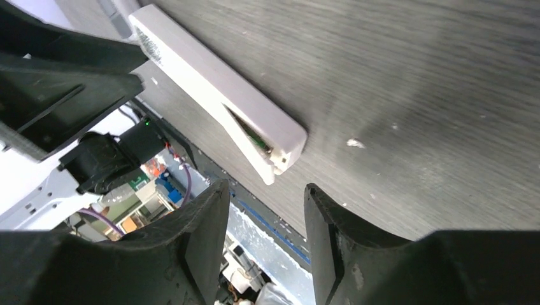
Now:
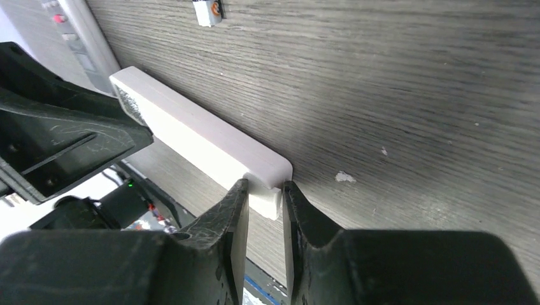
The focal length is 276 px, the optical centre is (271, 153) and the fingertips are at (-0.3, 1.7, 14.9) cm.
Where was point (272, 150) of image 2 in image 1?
[288, 116]
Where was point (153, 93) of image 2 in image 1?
[174, 41]
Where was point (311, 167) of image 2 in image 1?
[324, 130]
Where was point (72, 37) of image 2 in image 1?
out of view
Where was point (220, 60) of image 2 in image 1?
[243, 20]
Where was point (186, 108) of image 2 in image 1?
[207, 62]
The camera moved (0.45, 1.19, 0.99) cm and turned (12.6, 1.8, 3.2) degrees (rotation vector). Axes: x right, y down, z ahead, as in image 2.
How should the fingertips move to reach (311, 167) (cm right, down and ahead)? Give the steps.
Same point in image 1: (324, 130)
Lens distortion: small
With the camera's turn undone = (324, 130) rotated by (-12.6, -1.8, -3.2) degrees = (316, 188)
Shift in y = 188 - 167 = 21 px
Pixels from centre = 188 - 153 = 35 px
Depth = (focal length · move down - pixels from centre · move ahead) / shift = (276 · 1.19 - 35 · 0.99) / 21 = (328.44 - 34.65) / 21 = 293.79 / 21 = 14.0 cm
Right of the camera = (x - centre x) · depth / focal length = (311 - 271) · 14.0 / 276 = 2.0 cm
Down from the camera = (y - centre y) · depth / focal length = (167 - 153) · 14.0 / 276 = 0.7 cm
Offset = (right, down, depth) - fingertips = (2.0, 0.7, 14.0) - (-0.3, 1.7, 14.9) = (2.3, -1.0, -0.9) cm
Between the fingers? maybe
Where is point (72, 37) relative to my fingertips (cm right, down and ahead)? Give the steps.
Same point in image 1: out of view, so can't triangulate
Depth by eye ≈ 21.7 cm
Right of the camera ≈ -15.8 cm
Down from the camera ≈ -9.2 cm
Offset = (right, down, depth) - fingertips = (-15.8, -9.2, 21.7) - (-0.3, 1.7, 14.9) = (-15.5, -10.9, 6.8) cm
Between the fingers? no
